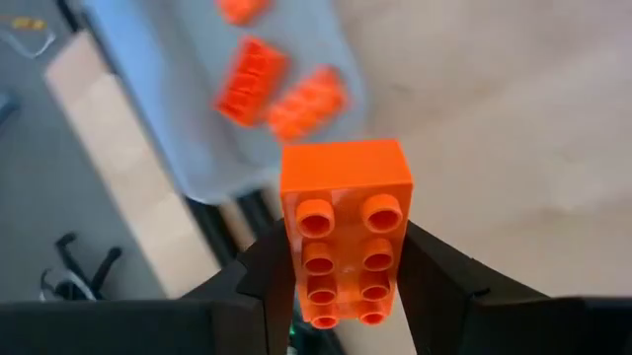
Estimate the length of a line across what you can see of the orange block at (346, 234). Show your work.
Physical size ≈ 3.0 cm
Edges: (289, 238), (404, 231)
Size in pixels = √((404 − 289)² + (238 − 231)²) = 115 px
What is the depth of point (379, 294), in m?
0.097
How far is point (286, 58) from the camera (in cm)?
25.3
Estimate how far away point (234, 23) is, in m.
0.242
